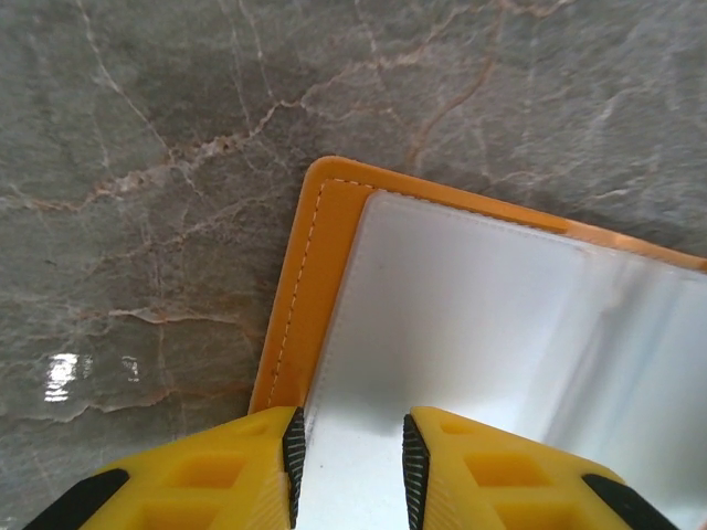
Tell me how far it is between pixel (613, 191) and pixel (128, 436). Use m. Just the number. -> 0.122
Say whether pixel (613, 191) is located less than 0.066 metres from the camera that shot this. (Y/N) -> N.
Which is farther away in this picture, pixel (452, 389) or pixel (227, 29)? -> pixel (452, 389)
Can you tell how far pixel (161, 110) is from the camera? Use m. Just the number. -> 0.074
